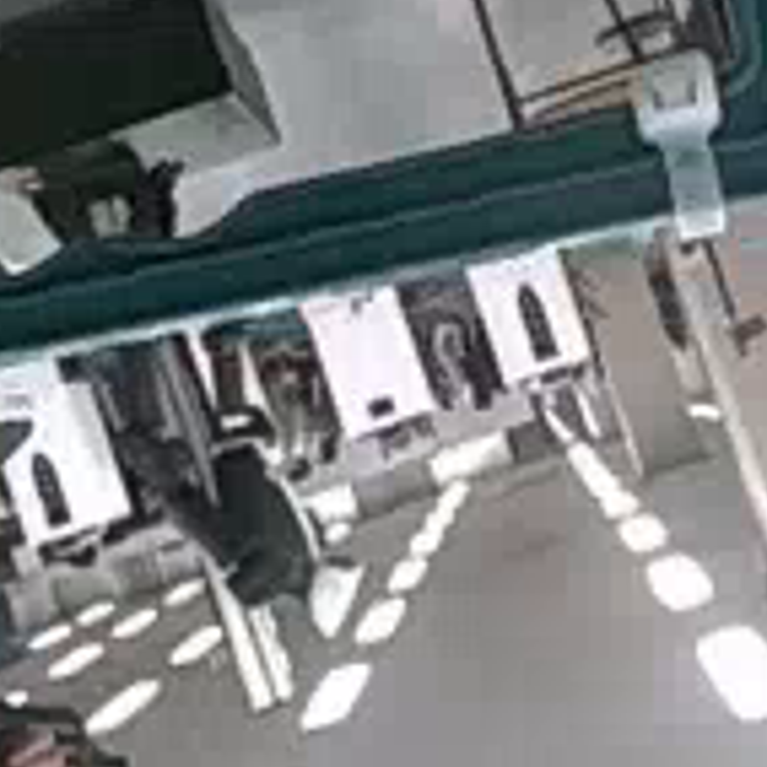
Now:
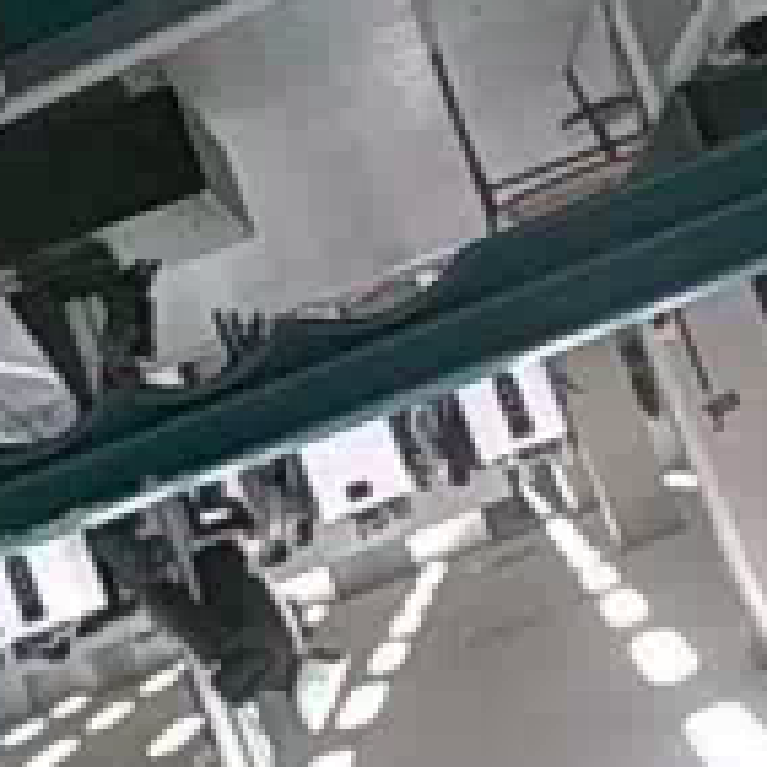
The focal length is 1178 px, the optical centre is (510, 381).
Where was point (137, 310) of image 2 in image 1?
[160, 211]
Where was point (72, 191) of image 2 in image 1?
[93, 91]
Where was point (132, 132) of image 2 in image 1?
[156, 31]
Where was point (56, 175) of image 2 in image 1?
[79, 73]
